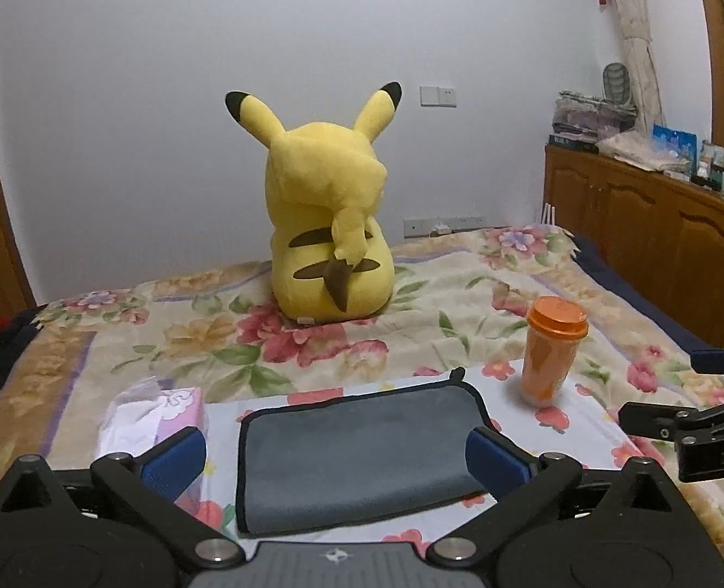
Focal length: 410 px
distant one of pixel (342, 308), pixel (385, 160): Pixel (385, 160)
can see the orange lidded cup: Yes
the grey towel at (362, 450) depth from viewpoint: 16 inches
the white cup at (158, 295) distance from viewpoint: Can't see any white cup
pixel of the pale flowered cloth: (574, 423)
depth margin pixel (93, 234) over pixel (55, 383): 36 inches
closer: pixel (146, 98) or the yellow plush toy at (329, 205): The yellow plush toy at (329, 205)
